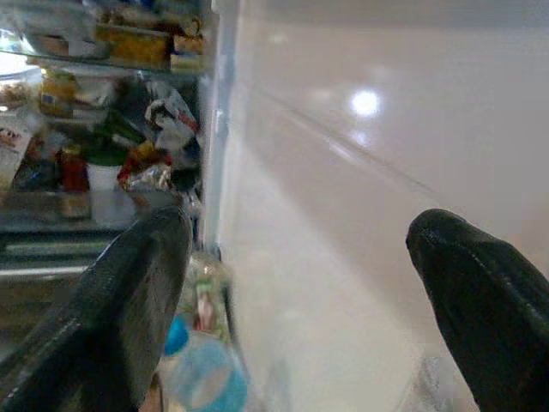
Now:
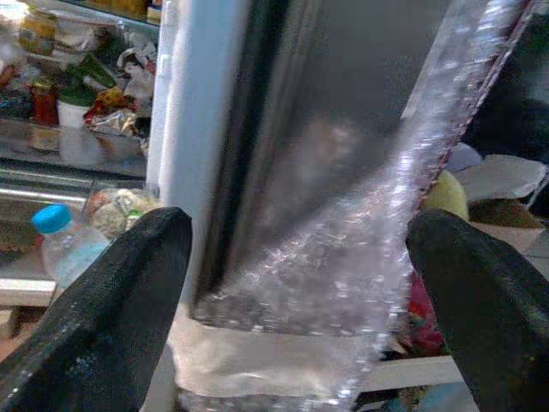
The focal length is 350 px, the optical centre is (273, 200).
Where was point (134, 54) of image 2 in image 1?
[163, 106]
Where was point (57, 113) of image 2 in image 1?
[87, 177]
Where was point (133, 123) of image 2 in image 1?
[169, 176]
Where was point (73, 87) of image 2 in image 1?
[101, 148]
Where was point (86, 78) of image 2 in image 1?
[114, 136]
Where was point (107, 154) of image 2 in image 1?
[144, 213]
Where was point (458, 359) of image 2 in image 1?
on the gripper
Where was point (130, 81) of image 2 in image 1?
[162, 134]
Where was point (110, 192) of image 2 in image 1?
hidden
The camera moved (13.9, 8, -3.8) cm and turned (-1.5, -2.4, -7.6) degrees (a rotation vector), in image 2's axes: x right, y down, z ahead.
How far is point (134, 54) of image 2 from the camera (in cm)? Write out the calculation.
Match in image 1: (163, 106)
Lens distortion: small
Corrected for the turn = (163, 106) rotated by (1.5, 2.4, 7.6) degrees = (192, 85)
Parallax in x = 192 - 134 = 58 px
Pixels from centre = 192 - 273 = -81 px
Depth = (focal length × move right - pixels from centre × move ahead) / parallax = (350 × 13.9 - (-81) × (-3.8)) / 58 = (4865 - 307.8) / 58 = 4557.2 / 58 = 78.6 cm
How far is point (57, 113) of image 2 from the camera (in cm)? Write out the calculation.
Match in image 1: (87, 177)
Lens distortion: small
Corrected for the turn = (87, 177) rotated by (1.5, 2.4, 7.6) degrees = (110, 145)
Parallax in x = 110 - 57 = 53 px
Pixels from centre = 110 - 273 = -163 px
Depth = (focal length × move right - pixels from centre × move ahead) / parallax = (350 × 13.9 - (-163) × (-3.8)) / 53 = (4865 - 619.4) / 53 = 4245.6 / 53 = 80.1 cm
